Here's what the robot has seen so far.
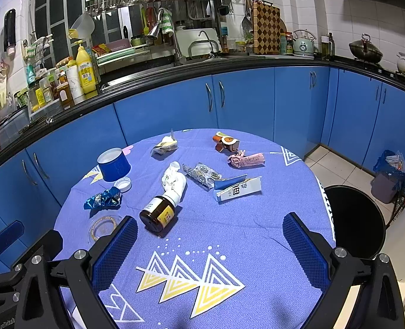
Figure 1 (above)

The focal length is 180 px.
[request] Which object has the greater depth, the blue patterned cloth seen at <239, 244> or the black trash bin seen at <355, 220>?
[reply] The black trash bin.
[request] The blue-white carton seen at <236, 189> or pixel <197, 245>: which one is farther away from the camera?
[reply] The blue-white carton seen at <236, 189>.
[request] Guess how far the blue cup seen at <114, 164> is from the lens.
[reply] 38.3 centimetres.
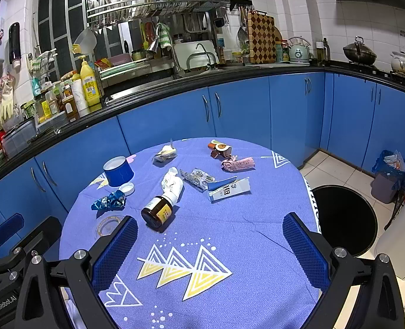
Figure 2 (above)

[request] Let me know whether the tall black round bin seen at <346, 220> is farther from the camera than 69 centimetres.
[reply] No.
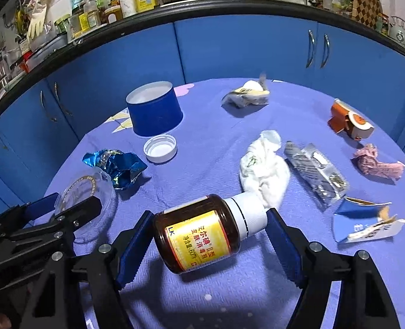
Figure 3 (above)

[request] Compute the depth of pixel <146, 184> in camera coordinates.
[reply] 18.8 centimetres.
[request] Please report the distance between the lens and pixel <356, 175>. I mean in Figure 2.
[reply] 105.6 centimetres.
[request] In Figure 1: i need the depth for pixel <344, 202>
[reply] 36.8 centimetres.
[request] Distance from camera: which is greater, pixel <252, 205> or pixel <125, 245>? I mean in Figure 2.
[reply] Pixel <252, 205>.
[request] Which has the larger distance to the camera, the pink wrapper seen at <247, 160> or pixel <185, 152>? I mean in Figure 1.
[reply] Pixel <185, 152>.
